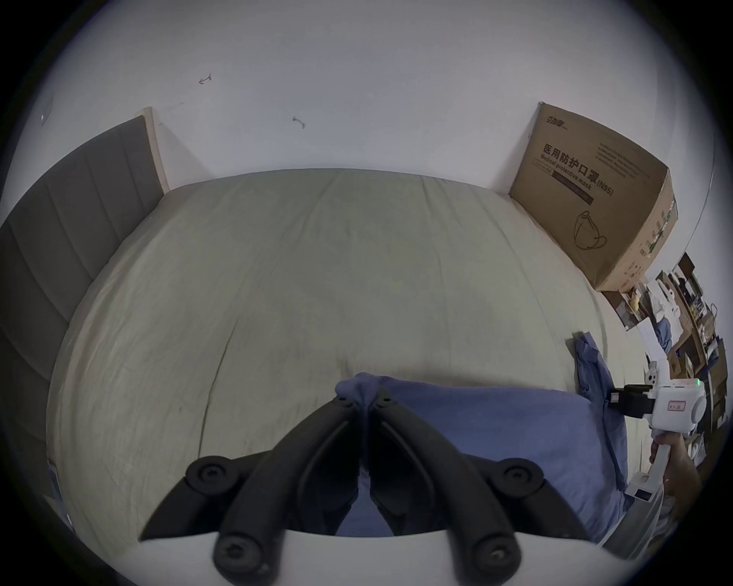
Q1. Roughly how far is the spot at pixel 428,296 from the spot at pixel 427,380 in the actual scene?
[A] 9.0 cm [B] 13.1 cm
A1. [B]

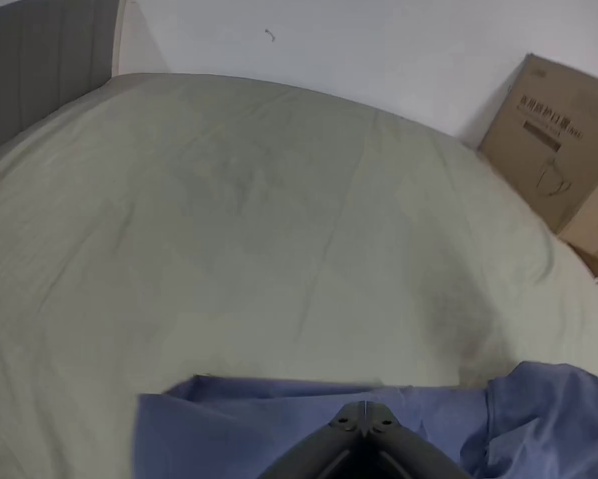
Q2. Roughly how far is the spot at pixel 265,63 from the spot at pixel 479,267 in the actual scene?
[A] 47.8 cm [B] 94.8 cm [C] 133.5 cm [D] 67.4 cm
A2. [B]

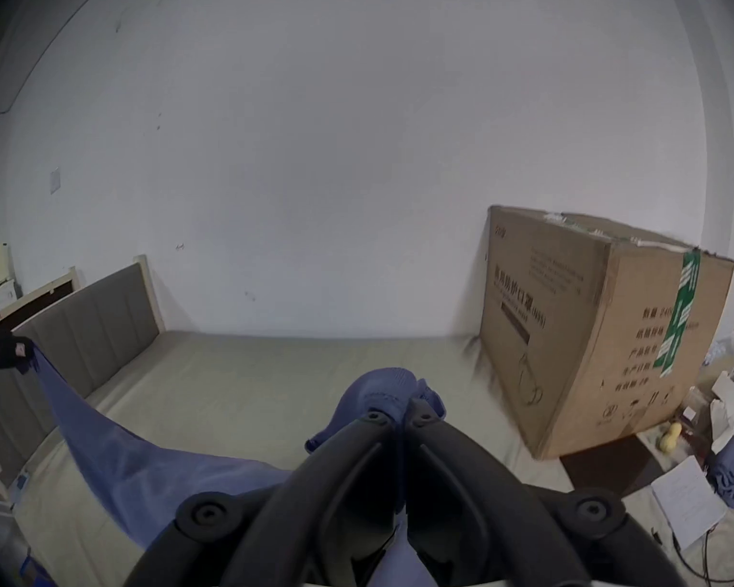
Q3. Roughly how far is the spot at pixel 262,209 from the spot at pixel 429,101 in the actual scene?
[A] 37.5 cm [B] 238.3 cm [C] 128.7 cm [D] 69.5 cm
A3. [D]

